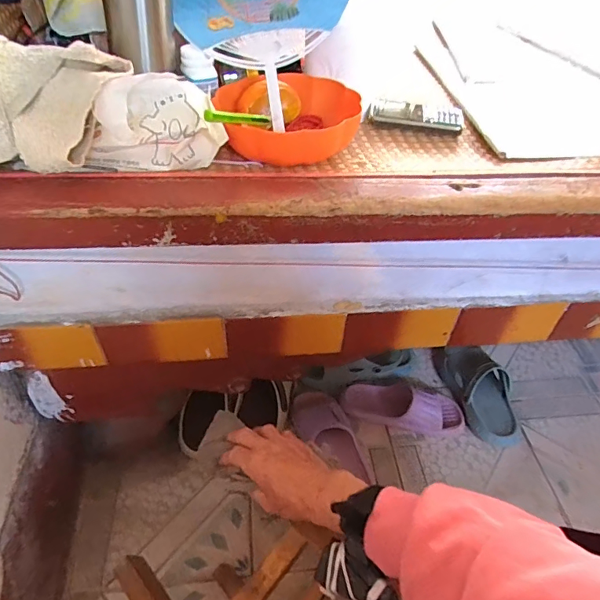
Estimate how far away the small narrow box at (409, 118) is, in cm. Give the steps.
Endpoints: (368, 108), (464, 120)
Physical size ≈ 13.2 cm
Size in the image = √((464 − 368)² + (120 − 108)²) = 97 px
Focal length ≈ 450 px
Depth = focal length × physical size ÷ size in the image = 450 × 13.2 ÷ 97 = 61.2 cm
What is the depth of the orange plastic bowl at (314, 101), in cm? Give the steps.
Endpoints: (211, 101), (361, 101)
Physical size ≈ 18.5 cm
Size in the image = 361 − 211 = 150 px
Depth = focal length × physical size ÷ size in the image = 450 × 18.5 ÷ 150 = 55.5 cm
